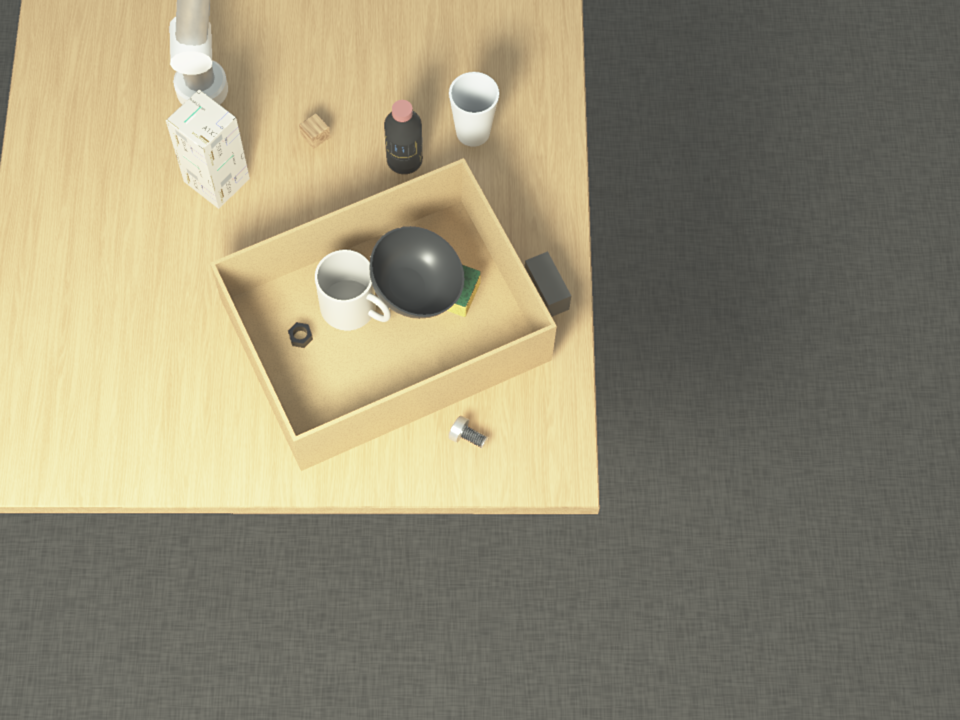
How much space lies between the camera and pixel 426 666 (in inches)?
124.59

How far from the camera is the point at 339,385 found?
239.9 cm

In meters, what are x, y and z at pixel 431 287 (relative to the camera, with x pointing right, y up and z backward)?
(-0.071, 0.106, -2.405)

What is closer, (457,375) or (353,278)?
(457,375)

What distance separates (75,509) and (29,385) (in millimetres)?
202

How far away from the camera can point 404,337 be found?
2.431 m

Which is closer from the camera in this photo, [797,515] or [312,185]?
[312,185]

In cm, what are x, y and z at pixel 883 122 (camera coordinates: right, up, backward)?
(89.6, 52.7, -366.6)

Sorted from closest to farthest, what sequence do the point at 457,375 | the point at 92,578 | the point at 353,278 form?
the point at 457,375 → the point at 353,278 → the point at 92,578

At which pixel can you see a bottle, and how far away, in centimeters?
(403, 138), 244.9 centimeters

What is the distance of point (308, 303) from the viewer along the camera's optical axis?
2450mm

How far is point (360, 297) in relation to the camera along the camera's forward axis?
2.349 metres

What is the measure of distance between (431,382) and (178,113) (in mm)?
540

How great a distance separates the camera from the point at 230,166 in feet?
8.059

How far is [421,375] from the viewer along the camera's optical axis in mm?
2407

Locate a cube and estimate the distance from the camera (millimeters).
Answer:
[314,131], 2533 millimeters

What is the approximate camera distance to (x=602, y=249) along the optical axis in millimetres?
3529

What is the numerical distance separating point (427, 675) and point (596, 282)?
90.8 centimetres

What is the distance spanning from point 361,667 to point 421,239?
1.090 meters
